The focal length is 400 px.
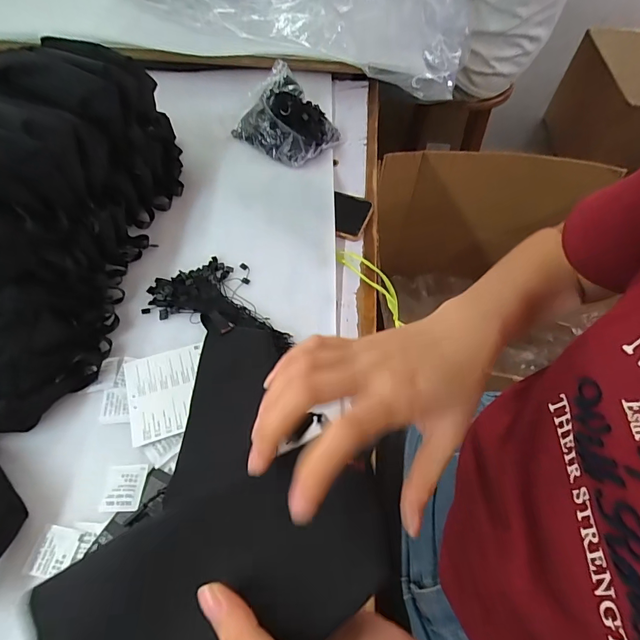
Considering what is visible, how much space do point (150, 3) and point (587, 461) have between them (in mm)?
1029

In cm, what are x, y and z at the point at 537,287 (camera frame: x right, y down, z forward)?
(17.6, -2.7, 32.6)

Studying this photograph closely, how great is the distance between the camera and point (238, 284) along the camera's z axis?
1.706 feet

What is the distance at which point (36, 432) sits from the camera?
1.374 ft

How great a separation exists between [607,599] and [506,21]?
41.91 inches

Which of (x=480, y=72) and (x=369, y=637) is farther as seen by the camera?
(x=480, y=72)

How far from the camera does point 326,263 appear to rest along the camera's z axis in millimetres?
544

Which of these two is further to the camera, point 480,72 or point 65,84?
point 480,72

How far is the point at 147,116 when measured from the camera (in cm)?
54.3

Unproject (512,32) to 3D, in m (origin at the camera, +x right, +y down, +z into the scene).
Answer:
(0.430, -0.644, 0.899)

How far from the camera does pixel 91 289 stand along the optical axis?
0.49 metres

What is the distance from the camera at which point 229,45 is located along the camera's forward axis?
766mm

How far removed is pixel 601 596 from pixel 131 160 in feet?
2.04

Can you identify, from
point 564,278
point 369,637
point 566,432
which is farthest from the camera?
point 564,278

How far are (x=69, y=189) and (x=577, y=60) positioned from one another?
2324 mm

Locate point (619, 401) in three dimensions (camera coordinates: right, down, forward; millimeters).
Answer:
(170, 46, 227)

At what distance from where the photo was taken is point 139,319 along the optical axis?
0.50 meters

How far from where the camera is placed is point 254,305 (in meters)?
0.50

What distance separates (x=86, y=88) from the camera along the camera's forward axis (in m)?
0.47

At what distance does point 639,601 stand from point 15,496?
1.542 feet

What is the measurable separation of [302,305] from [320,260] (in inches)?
3.20

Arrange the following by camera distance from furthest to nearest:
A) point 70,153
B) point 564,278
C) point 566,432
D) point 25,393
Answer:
point 70,153
point 25,393
point 564,278
point 566,432
